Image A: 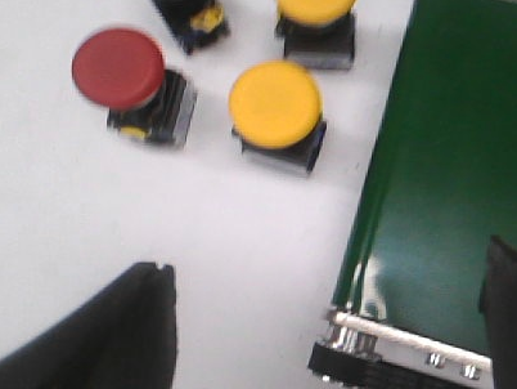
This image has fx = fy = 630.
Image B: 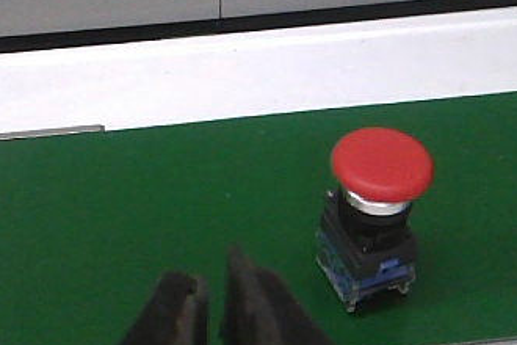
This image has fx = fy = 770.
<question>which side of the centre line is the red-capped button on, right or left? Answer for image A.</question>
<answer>left</answer>
